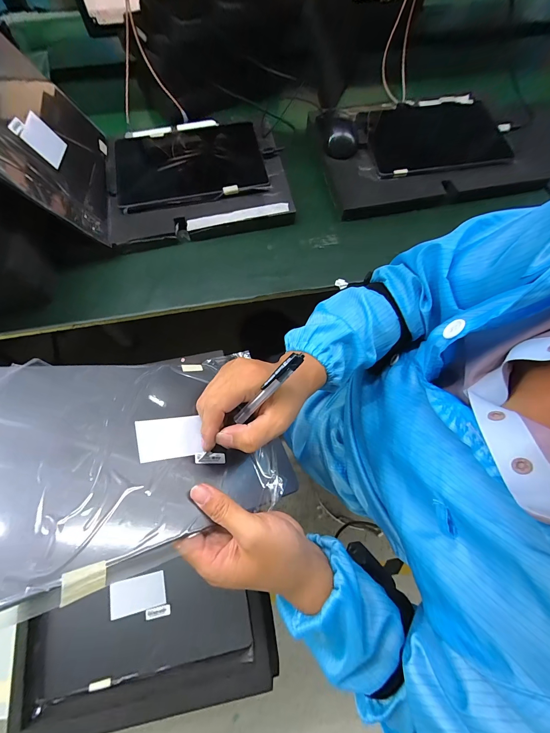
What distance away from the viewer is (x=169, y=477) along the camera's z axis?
255mm

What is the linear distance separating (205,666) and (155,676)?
0.06 metres

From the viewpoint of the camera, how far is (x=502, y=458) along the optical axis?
20.4 centimetres

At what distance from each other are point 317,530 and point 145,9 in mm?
1264

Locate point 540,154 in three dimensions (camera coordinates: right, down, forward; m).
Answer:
(0.470, -0.376, 0.518)

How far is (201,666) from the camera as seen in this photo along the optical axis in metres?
0.34

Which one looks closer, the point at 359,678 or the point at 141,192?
the point at 359,678

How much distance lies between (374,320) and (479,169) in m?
0.40

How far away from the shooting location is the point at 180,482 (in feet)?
0.85

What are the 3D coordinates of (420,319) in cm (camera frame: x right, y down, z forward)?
(18.6, -6.0, 37.5)

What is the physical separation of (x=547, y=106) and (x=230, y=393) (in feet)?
2.76

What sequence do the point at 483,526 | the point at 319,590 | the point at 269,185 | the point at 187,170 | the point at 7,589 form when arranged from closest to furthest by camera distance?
the point at 7,589 < the point at 483,526 < the point at 319,590 < the point at 269,185 < the point at 187,170

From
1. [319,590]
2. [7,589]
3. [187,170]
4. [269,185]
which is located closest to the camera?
[7,589]

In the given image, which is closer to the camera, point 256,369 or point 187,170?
point 256,369

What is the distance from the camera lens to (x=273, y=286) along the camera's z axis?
0.47m

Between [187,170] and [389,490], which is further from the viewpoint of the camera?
[187,170]

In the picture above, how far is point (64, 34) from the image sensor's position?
0.77 meters

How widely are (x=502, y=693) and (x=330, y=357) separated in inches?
10.31

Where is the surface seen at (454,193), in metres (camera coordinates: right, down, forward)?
(0.309, -0.298, 0.502)

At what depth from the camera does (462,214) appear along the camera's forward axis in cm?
53.7

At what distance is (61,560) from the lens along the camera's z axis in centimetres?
19.0

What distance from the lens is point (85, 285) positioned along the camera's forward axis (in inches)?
19.28

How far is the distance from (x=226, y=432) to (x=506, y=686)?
0.23m
